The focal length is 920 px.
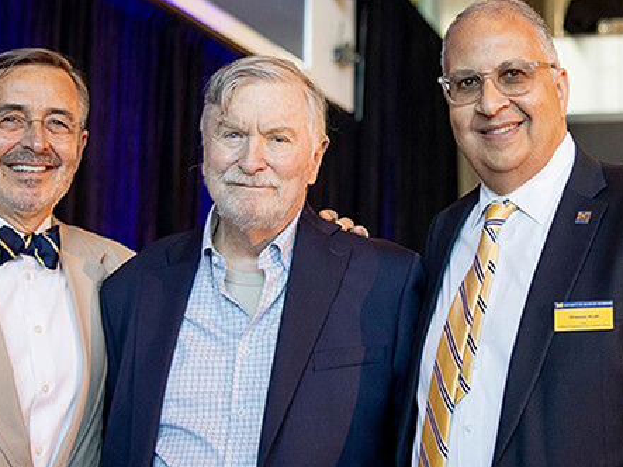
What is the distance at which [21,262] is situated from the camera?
2.06 metres

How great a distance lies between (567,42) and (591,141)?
1505 mm

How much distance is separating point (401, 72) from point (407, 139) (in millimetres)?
653

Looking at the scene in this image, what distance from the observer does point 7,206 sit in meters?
2.04

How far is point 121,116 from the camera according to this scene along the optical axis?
4828 mm

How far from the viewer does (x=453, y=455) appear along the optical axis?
1728 millimetres

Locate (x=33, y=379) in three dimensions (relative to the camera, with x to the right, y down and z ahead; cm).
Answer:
(-59, 31, 195)

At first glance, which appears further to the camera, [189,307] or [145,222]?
[145,222]

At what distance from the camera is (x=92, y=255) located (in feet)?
7.34

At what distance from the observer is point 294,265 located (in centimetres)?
200

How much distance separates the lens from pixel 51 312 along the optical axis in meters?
2.04

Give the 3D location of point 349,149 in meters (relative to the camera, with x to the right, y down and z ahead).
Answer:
(0.30, -0.65, 7.27)

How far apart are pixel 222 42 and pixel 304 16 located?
3.75ft

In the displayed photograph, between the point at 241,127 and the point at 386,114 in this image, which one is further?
the point at 386,114

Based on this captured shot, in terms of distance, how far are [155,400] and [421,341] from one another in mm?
568

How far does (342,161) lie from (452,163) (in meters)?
3.78

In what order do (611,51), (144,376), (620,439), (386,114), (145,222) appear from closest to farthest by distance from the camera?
(620,439)
(144,376)
(145,222)
(386,114)
(611,51)

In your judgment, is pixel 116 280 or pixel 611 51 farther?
pixel 611 51

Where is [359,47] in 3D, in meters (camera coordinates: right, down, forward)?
(0.38, -1.45, 7.28)

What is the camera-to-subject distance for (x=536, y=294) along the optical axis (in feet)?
5.57

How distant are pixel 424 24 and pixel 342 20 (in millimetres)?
2395

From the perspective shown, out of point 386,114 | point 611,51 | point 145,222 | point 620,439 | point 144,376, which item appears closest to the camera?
point 620,439

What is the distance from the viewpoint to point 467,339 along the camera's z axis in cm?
178
